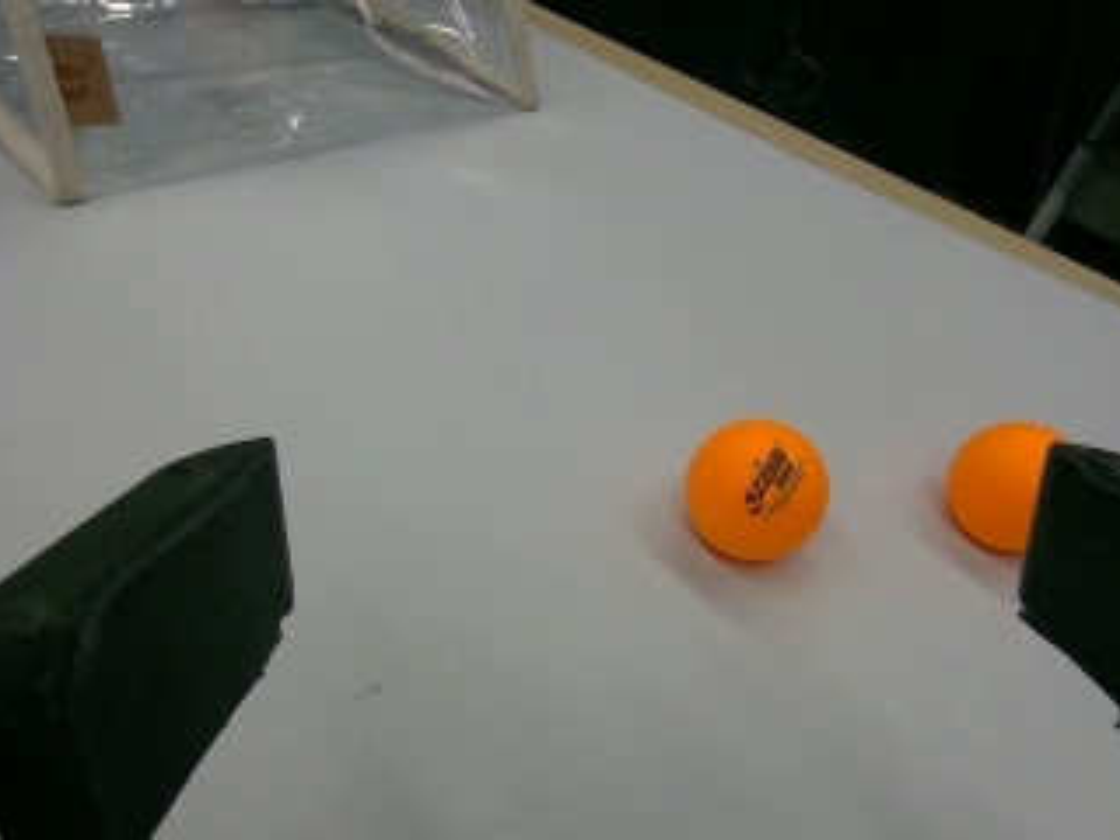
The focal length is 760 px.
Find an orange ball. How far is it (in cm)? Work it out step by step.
Location: (757, 477)
Endpoints: (687, 491), (827, 491)
Span in pixels = 827 − 687 = 140 px
Physical span ≈ 3.7 cm
Depth = focal length × physical span ÷ span in pixels = 760 × 3.7 ÷ 140 = 20.1 cm
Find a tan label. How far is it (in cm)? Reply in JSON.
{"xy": [78, 61], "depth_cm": 28.2}
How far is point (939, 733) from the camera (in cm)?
19.2
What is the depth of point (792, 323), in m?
0.32
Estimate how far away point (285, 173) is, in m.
0.34
